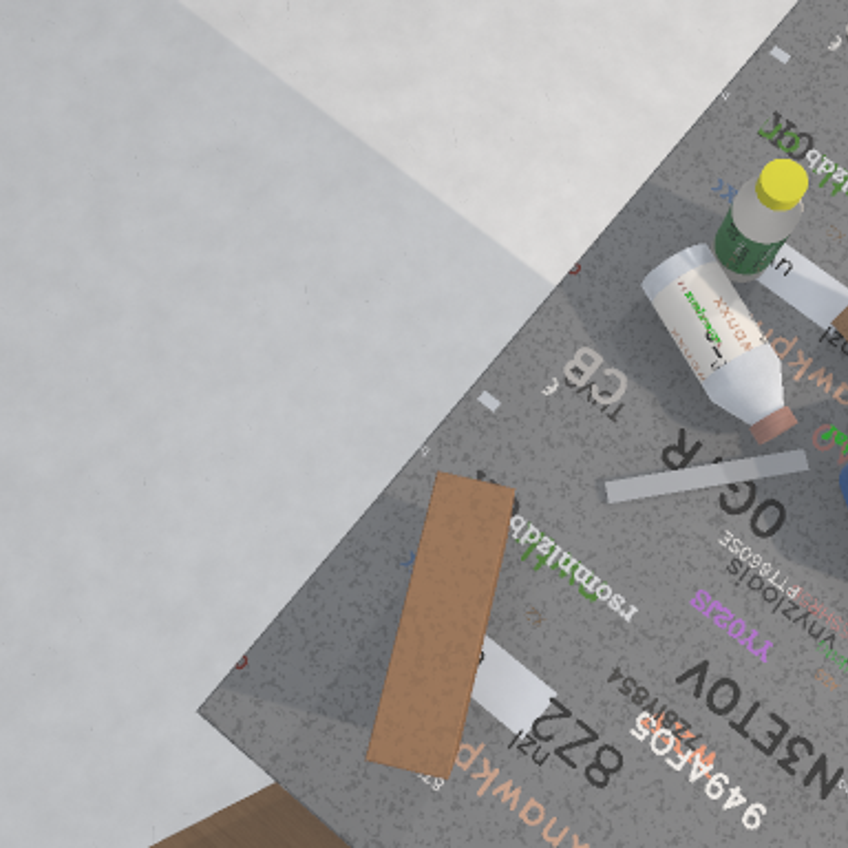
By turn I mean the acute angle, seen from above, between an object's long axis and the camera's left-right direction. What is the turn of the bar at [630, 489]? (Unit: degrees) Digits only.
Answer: 9
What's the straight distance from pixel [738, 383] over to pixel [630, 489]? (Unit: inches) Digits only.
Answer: 4
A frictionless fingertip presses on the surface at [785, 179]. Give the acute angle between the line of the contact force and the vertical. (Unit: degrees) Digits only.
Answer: 0
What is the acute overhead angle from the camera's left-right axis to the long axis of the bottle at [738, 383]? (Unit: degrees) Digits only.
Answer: 62
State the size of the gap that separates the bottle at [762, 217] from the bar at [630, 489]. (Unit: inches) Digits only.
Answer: 5
